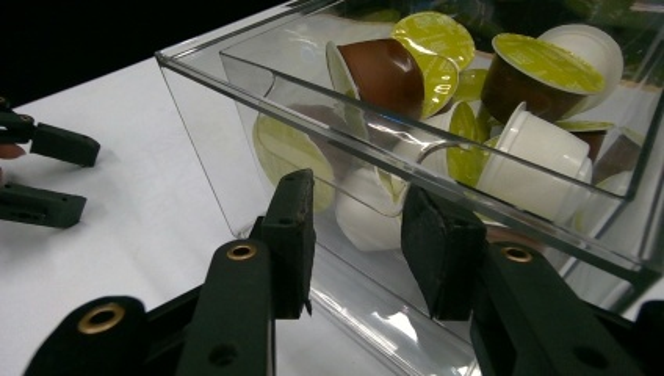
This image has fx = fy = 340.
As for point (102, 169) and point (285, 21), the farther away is point (102, 169).
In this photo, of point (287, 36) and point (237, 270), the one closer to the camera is point (237, 270).
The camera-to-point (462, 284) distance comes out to 76 millimeters.
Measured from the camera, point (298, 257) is 77 millimeters away.
